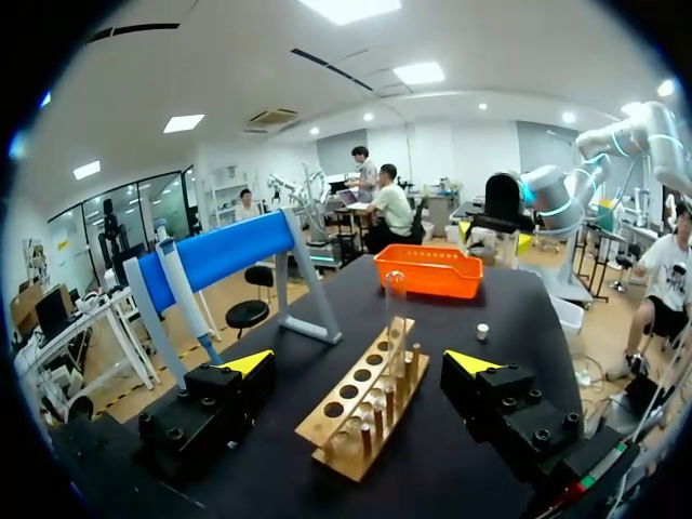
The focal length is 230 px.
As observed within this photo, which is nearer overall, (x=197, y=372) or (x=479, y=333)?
(x=197, y=372)

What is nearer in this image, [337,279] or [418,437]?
[418,437]

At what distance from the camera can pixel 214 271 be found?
0.877 ft

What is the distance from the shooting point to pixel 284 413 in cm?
29.0

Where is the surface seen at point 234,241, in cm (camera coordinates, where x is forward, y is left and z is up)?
(29.8, 17.9, 4.2)

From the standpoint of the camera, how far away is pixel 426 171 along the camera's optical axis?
15.649ft

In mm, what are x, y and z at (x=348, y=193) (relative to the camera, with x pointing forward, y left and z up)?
(2860, 116, 1009)

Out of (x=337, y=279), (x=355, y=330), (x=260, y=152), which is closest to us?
(x=355, y=330)

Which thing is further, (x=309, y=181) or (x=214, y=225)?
(x=214, y=225)

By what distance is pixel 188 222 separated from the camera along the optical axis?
4.475m

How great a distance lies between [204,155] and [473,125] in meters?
5.687

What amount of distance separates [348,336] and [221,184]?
4.793 meters

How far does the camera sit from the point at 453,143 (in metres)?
4.236

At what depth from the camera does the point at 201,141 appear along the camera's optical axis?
128.40 inches

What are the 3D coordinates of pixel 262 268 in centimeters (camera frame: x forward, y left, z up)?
(147.7, 65.2, 1.5)

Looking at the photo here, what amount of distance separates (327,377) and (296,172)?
6137 millimetres

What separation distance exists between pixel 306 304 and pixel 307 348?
0.606ft

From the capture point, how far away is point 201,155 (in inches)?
132.32

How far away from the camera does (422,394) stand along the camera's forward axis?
0.308 metres

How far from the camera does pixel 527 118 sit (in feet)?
9.906

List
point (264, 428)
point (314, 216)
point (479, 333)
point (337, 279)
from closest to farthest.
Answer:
1. point (264, 428)
2. point (479, 333)
3. point (337, 279)
4. point (314, 216)

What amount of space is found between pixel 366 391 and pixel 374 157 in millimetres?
5891

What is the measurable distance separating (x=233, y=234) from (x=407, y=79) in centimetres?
345.1
